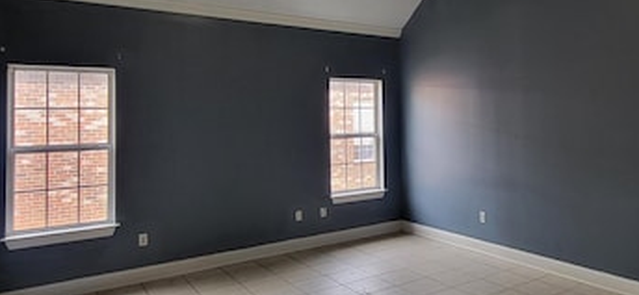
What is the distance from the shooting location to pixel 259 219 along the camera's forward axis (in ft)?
18.0

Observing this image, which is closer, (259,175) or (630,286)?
(630,286)

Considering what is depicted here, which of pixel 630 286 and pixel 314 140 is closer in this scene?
pixel 630 286

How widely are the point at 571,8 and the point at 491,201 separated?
1.97 m

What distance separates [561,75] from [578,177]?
0.86 metres

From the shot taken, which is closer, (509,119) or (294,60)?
(509,119)

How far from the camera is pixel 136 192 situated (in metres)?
4.94

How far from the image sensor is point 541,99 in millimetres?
4313

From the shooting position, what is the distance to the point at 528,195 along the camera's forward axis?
451cm

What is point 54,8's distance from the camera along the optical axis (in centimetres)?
458

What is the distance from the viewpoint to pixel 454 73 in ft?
17.5

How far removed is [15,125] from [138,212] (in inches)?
45.4

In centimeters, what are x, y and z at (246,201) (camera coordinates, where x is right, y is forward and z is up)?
(-67, 541, -51)

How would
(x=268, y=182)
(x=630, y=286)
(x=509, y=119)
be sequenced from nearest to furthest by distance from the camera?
1. (x=630, y=286)
2. (x=509, y=119)
3. (x=268, y=182)

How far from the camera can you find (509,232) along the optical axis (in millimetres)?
4760

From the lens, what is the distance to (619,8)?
3.60 meters

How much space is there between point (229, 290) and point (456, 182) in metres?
2.40

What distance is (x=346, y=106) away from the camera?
6.05 metres

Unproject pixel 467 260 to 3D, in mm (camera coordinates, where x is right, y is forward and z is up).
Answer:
(1409, 4917, -1069)

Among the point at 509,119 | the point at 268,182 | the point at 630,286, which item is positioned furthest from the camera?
the point at 268,182

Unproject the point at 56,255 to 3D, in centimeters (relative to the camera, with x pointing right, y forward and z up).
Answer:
(-201, 466, -82)

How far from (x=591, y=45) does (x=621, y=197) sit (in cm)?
121

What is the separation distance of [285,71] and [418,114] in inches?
62.3
